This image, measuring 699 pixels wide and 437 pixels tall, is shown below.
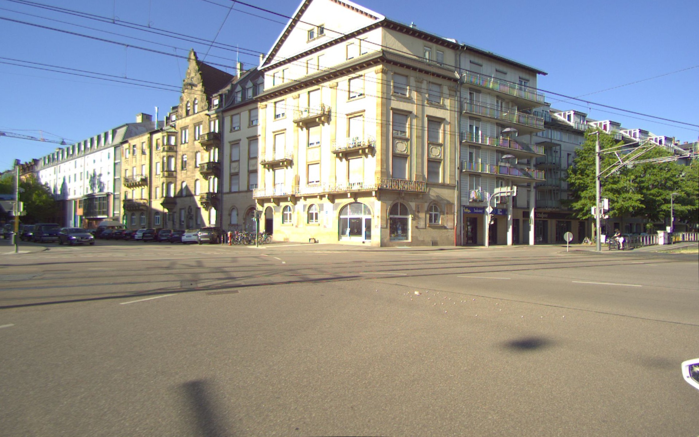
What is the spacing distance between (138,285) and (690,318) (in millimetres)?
10107

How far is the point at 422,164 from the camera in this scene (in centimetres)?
3265

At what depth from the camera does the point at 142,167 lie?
55.7 meters

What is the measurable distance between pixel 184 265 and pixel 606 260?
54.0 feet

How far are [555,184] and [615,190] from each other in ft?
21.7

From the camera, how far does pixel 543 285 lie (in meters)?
8.42

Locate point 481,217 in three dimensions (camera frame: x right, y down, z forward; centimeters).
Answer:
(1342, -35, 3717)

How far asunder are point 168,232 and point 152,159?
19784 millimetres

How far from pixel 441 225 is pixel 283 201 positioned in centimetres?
1613

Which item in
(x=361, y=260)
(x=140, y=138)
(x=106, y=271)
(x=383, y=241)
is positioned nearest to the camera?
(x=106, y=271)

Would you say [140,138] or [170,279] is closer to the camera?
[170,279]

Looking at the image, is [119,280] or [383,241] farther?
[383,241]

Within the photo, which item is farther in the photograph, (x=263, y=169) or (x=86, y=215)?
(x=86, y=215)

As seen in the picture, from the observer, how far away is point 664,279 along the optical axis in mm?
9430

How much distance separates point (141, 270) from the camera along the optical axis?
10.2 meters

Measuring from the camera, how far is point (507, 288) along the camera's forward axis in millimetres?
8009

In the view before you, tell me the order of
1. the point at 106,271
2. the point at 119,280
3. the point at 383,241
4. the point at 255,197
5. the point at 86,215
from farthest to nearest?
the point at 86,215 > the point at 255,197 > the point at 383,241 > the point at 106,271 > the point at 119,280

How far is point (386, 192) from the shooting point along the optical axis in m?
30.8

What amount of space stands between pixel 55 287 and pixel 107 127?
72054mm

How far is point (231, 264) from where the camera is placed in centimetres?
1194

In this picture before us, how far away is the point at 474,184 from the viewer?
119 ft

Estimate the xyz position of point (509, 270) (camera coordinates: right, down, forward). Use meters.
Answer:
(4.91, 1.48, 11.16)

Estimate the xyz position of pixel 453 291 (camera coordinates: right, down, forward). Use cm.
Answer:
(214, 143, 756)
